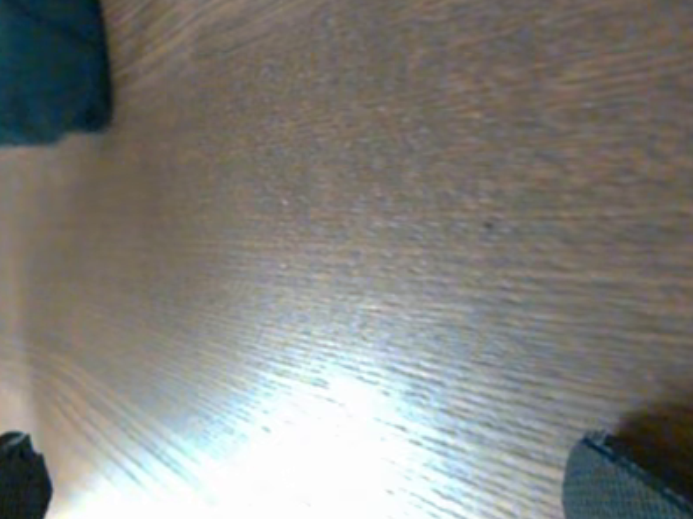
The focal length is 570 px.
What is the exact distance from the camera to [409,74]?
123mm

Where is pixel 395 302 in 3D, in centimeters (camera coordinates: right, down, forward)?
(1.1, 1.0, 13.0)

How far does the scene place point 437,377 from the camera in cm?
12.2

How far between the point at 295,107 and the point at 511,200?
2.73 inches

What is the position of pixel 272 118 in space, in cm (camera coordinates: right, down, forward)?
(-2.1, -4.0, 16.0)

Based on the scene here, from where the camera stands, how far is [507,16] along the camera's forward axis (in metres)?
0.106

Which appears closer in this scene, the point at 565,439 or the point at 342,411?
the point at 565,439

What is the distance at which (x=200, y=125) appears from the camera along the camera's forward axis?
0.190 meters

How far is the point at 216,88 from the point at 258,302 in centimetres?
7.1

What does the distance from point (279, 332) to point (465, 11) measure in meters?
0.096

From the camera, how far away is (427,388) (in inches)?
4.91

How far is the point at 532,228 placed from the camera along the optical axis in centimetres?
10.5

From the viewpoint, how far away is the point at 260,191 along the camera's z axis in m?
0.166

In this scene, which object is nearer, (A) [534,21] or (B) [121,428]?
(A) [534,21]

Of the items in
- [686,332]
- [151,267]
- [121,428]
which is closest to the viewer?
[686,332]

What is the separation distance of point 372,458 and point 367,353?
0.083 ft

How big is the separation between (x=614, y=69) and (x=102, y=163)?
22.7 centimetres

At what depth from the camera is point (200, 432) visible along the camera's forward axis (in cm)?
20.1

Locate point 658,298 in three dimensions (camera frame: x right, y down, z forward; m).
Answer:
(0.048, 0.006, 0.091)

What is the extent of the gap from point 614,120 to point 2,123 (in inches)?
9.84

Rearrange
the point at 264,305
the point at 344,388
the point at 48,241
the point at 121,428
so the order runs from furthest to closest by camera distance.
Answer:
the point at 48,241
the point at 121,428
the point at 264,305
the point at 344,388

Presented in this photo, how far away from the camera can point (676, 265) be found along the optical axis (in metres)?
0.089

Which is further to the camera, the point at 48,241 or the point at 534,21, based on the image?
the point at 48,241
